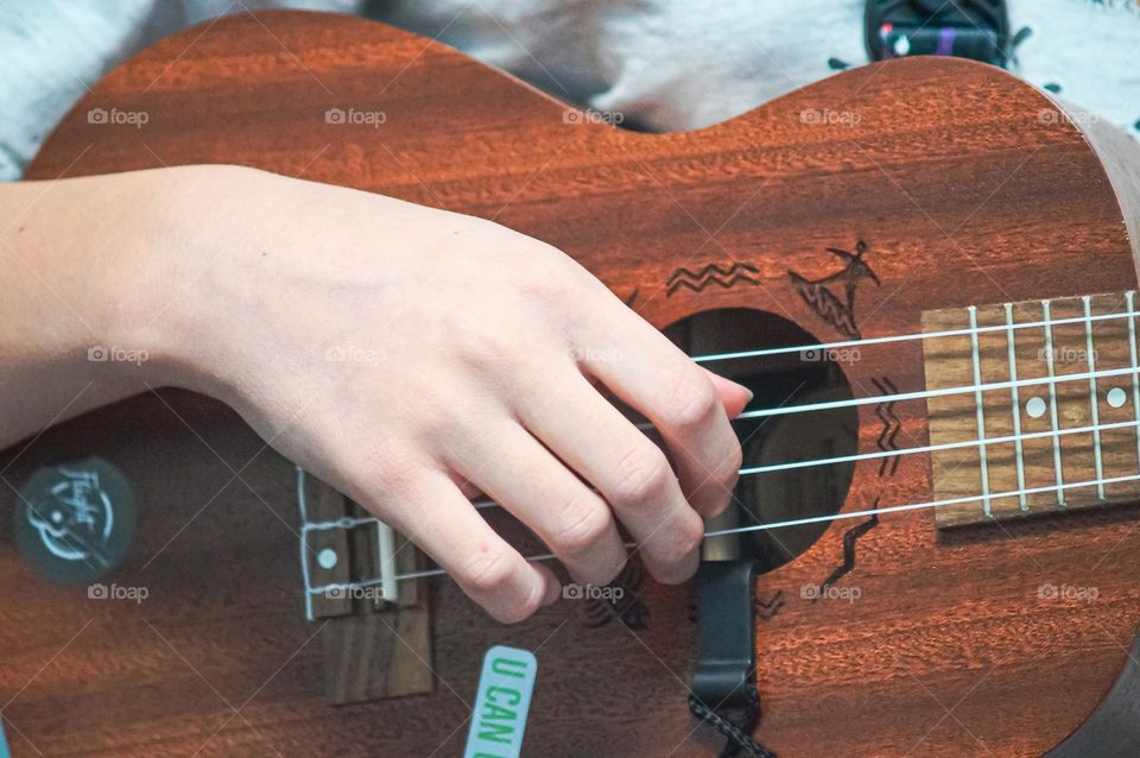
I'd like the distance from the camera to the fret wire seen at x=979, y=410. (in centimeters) Roughly 34.0 centimetres.
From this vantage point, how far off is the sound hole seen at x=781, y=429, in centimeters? The sound hole seen at x=781, y=429 sits about 38.0 centimetres away.
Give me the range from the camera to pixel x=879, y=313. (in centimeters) About 34.2 centimetres from the camera.
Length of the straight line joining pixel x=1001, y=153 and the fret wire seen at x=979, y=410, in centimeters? Best guess: 5.5 centimetres.
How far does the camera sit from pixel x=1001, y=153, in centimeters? 34.4 centimetres or so.
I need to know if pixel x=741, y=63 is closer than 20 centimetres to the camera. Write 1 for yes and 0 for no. 0
